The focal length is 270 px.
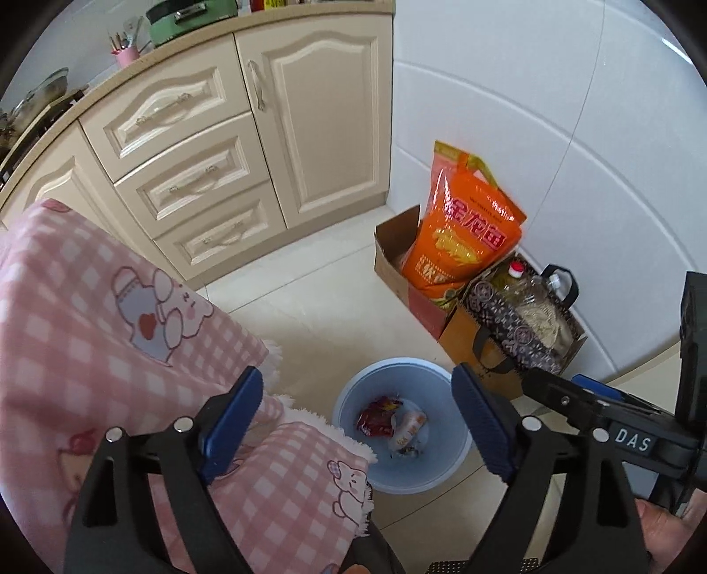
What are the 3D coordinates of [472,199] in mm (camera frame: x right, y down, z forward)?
(269, -223, 566)

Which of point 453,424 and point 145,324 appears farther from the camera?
point 453,424

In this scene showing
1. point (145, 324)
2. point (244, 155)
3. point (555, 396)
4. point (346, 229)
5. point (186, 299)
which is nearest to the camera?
point (555, 396)

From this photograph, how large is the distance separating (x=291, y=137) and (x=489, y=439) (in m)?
0.766

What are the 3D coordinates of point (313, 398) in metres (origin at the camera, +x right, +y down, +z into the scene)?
(-0.116, 0.279, 0.699)

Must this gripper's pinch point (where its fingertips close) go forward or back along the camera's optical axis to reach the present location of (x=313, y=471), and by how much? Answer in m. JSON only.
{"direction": "forward", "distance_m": 0.052}

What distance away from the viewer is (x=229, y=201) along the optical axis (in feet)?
2.245

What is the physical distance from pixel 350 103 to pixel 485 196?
44.6 cm

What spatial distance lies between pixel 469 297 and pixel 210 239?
0.738 m

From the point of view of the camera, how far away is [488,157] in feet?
1.652

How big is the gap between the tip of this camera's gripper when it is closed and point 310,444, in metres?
0.140

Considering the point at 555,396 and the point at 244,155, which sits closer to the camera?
the point at 555,396

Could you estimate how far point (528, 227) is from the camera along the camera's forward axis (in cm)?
50.1

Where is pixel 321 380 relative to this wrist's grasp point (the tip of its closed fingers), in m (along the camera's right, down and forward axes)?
(-0.098, 0.199, 0.594)

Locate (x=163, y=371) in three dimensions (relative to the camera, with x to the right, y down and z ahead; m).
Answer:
(-0.111, 0.044, 0.123)

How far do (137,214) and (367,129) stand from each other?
0.709m

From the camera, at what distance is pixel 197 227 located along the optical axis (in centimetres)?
68.5

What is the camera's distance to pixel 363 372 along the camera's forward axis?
0.463 meters

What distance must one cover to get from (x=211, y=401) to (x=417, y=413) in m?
0.608

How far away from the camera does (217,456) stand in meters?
0.063

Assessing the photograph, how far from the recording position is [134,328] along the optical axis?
14.3 centimetres

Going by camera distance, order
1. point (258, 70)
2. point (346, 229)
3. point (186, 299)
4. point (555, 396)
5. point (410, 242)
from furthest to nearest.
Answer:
1. point (346, 229)
2. point (410, 242)
3. point (258, 70)
4. point (186, 299)
5. point (555, 396)

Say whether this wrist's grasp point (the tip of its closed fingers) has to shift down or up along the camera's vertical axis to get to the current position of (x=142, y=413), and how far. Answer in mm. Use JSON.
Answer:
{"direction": "down", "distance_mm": 21}

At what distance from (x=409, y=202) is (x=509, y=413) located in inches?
35.90

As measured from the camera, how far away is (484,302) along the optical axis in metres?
0.496

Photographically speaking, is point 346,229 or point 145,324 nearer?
point 145,324

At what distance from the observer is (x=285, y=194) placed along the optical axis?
2.544ft
